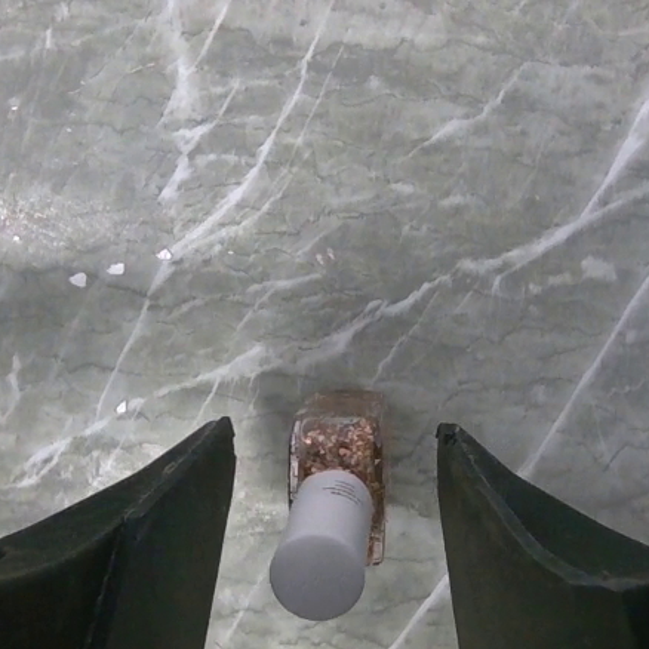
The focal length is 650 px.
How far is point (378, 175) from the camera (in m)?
0.16
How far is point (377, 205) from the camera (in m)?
0.16
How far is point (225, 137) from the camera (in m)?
0.16
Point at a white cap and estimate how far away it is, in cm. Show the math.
Position in the image: (319, 556)
Endpoints: (311, 620), (330, 470)
Span in the image = sqrt((330 - 311)**2 + (620 - 470)**2) = 151 px
True span ~ 2.5 cm
Distance from the camera = focal length * true span / span in the image = 650 * 2.5 / 151 = 10.8 cm
